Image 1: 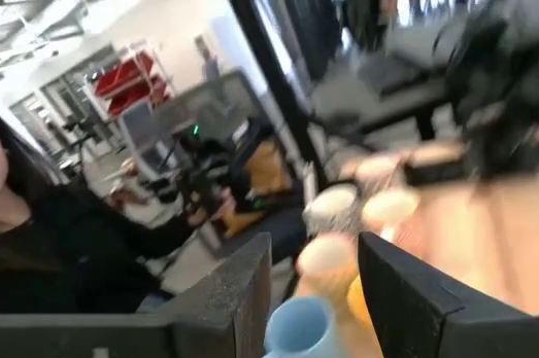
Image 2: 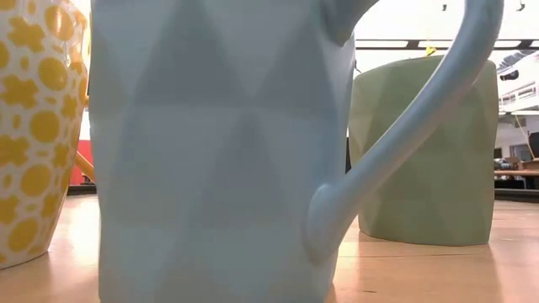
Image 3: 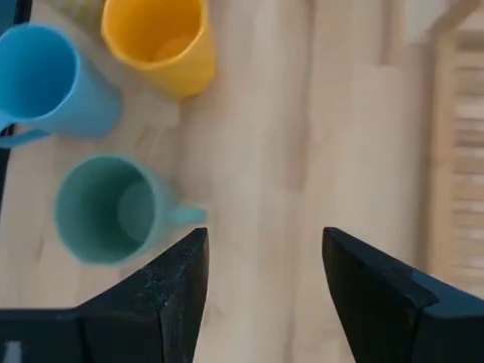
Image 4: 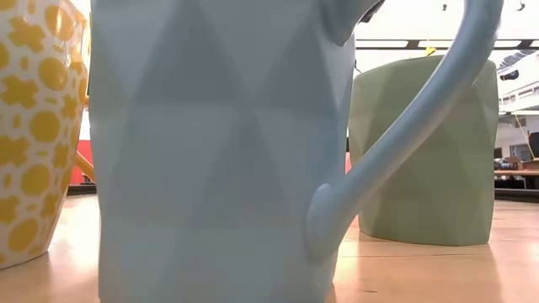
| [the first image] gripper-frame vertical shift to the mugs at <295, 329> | 10.8 in down. |
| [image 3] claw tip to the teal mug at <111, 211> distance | 9.9 in. |
